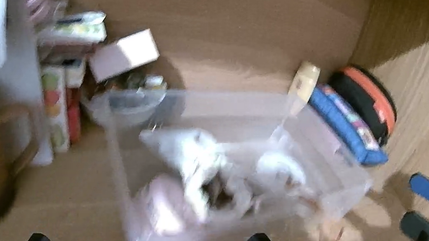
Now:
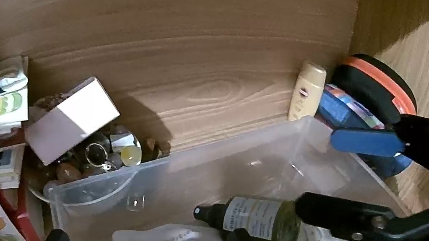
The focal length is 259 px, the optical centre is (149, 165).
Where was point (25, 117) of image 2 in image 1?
[102, 38]
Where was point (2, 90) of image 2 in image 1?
[83, 21]
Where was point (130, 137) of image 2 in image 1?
[160, 78]
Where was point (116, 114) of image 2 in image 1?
[156, 56]
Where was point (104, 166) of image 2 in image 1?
[139, 92]
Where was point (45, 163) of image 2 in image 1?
[97, 80]
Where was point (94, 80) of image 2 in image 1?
[147, 29]
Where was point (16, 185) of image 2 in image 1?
[78, 85]
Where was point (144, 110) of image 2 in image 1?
[170, 67]
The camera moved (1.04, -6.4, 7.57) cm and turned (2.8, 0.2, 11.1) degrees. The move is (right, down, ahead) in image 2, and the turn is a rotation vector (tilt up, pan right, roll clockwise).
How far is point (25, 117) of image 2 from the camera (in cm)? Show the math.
Match in image 1: (102, 38)
Lens distortion: too large to triangulate
Estimated depth ≈ 13.4 cm
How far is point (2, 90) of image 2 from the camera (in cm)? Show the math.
Match in image 1: (83, 21)
Lens distortion: too large to triangulate
Estimated depth ≈ 14.9 cm
